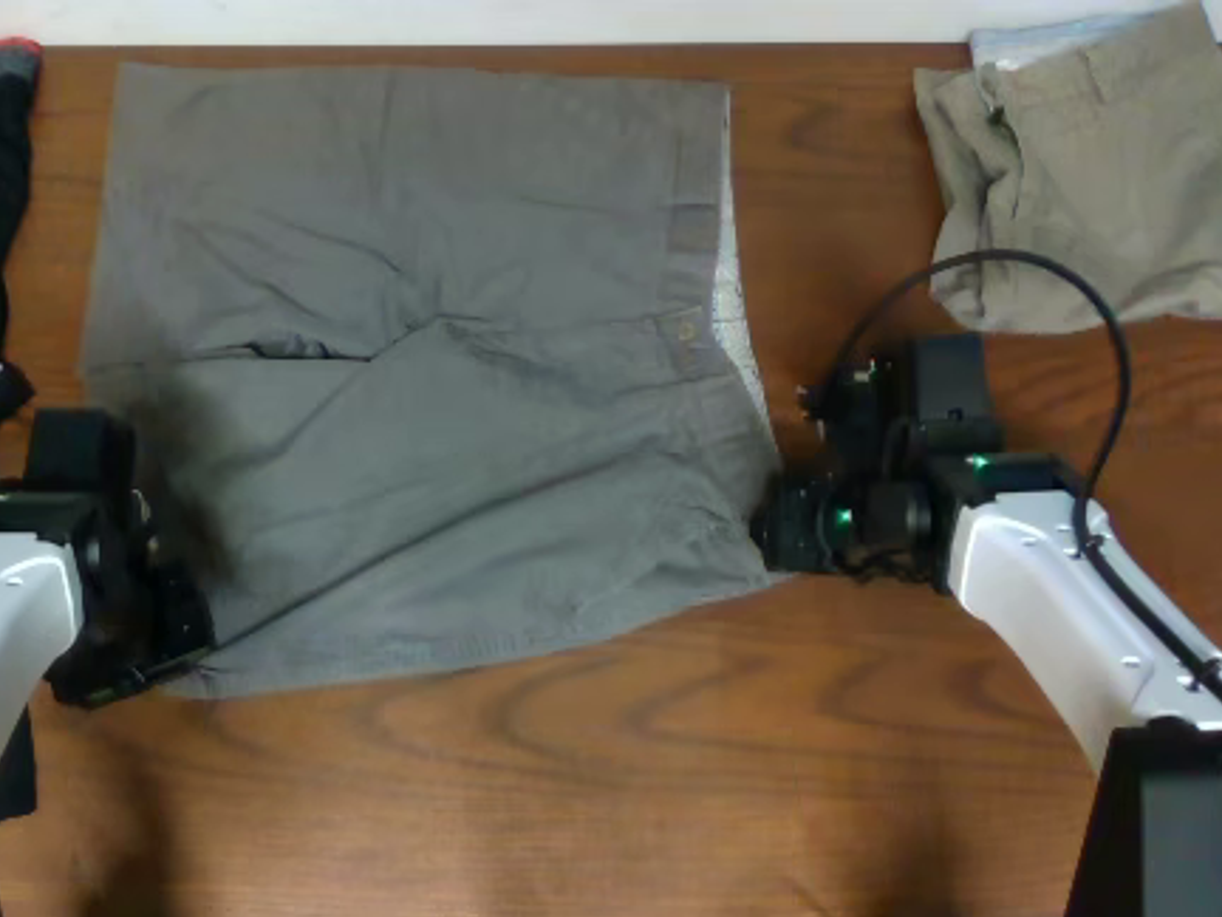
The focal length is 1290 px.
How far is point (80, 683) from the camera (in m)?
0.788
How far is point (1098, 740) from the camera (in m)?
0.504
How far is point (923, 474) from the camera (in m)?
0.650
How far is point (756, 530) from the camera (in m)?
0.885
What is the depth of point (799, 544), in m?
0.801
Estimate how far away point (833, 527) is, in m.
0.783
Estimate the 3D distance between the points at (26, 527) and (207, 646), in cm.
19.6
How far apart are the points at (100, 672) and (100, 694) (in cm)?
1.4
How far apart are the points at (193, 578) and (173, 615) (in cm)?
2.6
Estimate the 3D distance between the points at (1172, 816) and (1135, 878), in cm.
2.6
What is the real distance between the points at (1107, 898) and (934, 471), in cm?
23.4
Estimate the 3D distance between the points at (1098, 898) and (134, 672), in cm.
52.9
